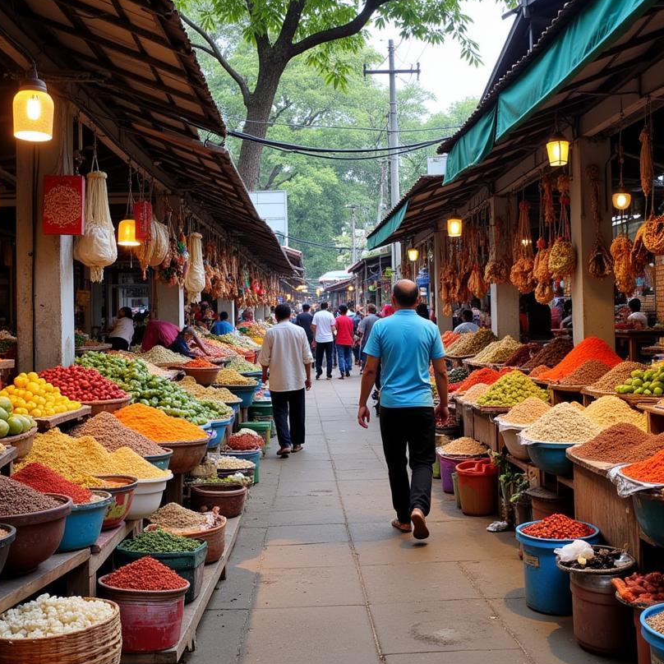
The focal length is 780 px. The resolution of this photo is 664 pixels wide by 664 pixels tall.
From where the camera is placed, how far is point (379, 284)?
111 feet

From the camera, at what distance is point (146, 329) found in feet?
38.0

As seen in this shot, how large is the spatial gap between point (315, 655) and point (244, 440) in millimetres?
5263

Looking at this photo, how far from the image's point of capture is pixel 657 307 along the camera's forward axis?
15361 mm

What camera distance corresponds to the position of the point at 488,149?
20.9 feet

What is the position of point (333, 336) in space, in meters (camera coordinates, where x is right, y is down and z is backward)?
(0.04, 0.14, -23.41)

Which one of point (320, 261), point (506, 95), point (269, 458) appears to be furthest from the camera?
point (320, 261)

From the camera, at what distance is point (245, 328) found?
77.0 feet

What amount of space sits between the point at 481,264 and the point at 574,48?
8.84 meters

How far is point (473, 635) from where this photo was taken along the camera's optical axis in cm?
455

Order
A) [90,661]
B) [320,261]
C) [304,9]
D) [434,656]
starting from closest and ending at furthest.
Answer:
[90,661] → [434,656] → [304,9] → [320,261]

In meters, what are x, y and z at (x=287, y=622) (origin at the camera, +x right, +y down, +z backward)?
(-0.28, 1.81, -4.85)

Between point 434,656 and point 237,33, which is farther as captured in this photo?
point 237,33

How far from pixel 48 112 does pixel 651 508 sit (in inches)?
180

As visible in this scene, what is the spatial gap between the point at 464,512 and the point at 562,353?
2.33 meters

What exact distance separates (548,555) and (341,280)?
45.4 m

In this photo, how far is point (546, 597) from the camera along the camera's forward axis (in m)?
4.86

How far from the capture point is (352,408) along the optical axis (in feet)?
54.0

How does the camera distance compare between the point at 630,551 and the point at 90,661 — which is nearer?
the point at 90,661

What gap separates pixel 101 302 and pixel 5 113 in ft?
43.8

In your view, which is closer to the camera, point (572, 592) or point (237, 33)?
point (572, 592)

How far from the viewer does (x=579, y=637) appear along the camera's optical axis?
431 centimetres

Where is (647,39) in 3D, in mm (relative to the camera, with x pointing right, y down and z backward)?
(2396, -2228, -5828)
